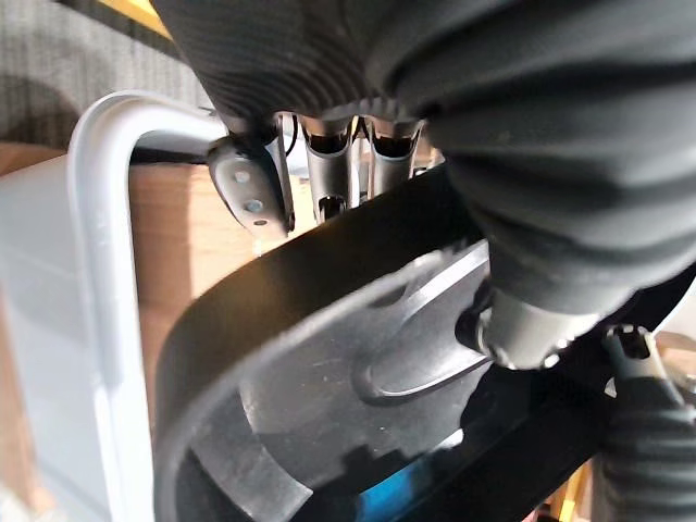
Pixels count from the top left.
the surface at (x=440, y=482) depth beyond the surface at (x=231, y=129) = 4.8 inches.
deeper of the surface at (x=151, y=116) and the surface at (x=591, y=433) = The surface at (x=151, y=116).
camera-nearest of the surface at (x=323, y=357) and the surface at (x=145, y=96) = The surface at (x=323, y=357).
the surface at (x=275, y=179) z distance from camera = 3.9 inches.
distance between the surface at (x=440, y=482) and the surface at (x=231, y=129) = 9.1 inches.
